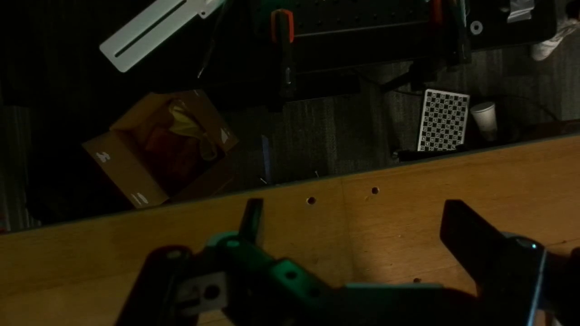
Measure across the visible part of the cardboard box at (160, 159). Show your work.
True size: about 39.9 cm
Edge pixels: (121, 190), (219, 115)
Size in pixels = sqrt((219 - 121)^2 + (190 - 115)^2) = 123 px
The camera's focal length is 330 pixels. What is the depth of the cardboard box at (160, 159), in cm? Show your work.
Distance = focal length * true size / size in pixels = 330 * 39.9 / 123 = 107.0 cm
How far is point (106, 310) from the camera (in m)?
0.38
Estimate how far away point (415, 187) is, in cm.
42.2
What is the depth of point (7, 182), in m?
1.13
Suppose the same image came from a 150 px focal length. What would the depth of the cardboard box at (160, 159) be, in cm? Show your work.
Distance = focal length * true size / size in pixels = 150 * 39.9 / 123 = 48.7 cm
